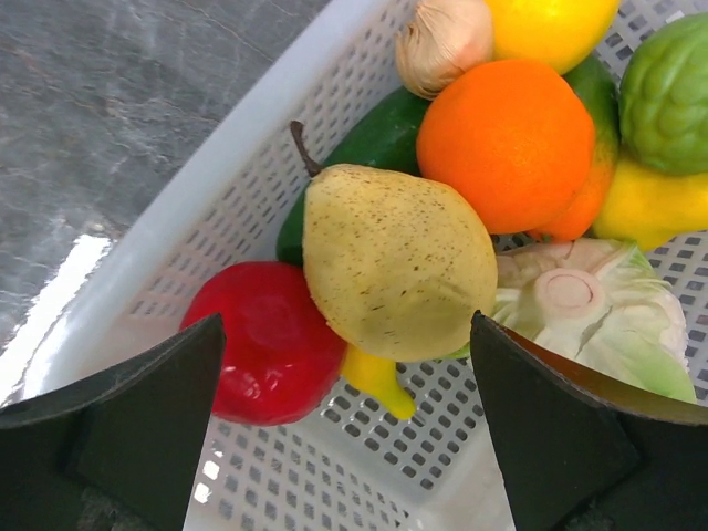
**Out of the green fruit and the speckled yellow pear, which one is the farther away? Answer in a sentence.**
It's the green fruit.

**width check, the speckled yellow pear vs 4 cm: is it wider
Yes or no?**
yes

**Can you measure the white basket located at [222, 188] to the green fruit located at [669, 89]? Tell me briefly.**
20.5 cm or so.

